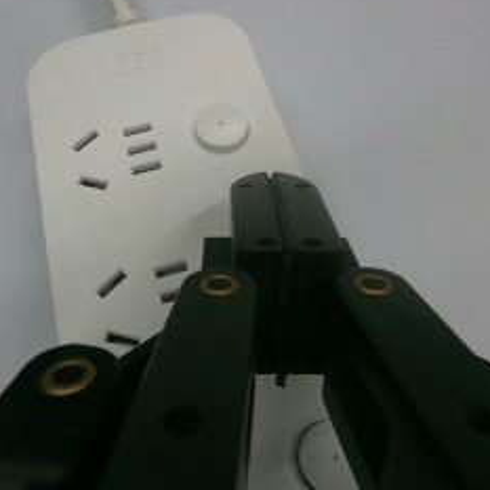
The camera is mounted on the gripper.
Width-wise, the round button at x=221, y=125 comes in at 0.6 inches.
